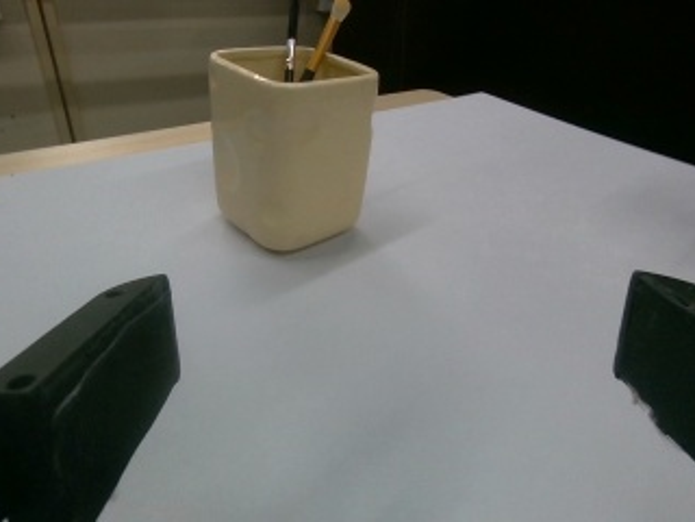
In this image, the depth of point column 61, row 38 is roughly 1215 mm.
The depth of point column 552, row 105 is 1096 mm.
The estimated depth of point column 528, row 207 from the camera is 404 mm.
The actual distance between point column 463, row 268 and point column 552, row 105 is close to 950 mm.
